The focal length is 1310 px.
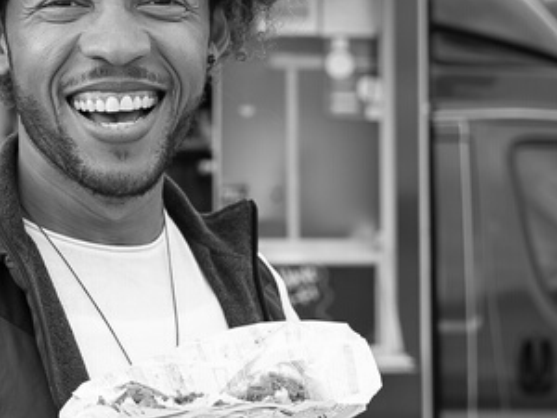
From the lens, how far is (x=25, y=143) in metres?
1.76

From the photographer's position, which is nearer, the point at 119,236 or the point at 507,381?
the point at 119,236

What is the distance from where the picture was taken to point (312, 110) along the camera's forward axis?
5592 mm

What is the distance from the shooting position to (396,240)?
531 cm

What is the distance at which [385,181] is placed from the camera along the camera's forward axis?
212 inches

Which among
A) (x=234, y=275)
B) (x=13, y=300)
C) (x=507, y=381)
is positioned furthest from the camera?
(x=507, y=381)

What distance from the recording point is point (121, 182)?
167 cm

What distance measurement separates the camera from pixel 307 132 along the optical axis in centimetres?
561

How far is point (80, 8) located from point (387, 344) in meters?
3.72

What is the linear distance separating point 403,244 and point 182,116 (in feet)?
12.0

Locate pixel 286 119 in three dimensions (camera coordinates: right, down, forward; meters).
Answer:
(0.03, -0.38, 5.61)

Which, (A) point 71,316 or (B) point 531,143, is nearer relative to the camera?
(A) point 71,316

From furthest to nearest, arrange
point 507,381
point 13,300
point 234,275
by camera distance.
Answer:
point 507,381
point 234,275
point 13,300

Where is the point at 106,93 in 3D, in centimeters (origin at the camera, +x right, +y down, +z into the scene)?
(-22, -15, 165)

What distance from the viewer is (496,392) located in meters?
5.31

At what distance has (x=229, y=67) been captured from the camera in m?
5.59

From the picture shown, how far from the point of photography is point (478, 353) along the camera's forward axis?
17.5 ft

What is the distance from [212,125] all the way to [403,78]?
2.87ft

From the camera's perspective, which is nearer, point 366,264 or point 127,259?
point 127,259

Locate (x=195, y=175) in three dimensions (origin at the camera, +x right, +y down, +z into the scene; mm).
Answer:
(-397, -161, 6308)

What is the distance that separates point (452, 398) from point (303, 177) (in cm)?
109

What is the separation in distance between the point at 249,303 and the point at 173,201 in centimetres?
20

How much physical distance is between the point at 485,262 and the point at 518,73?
818 mm
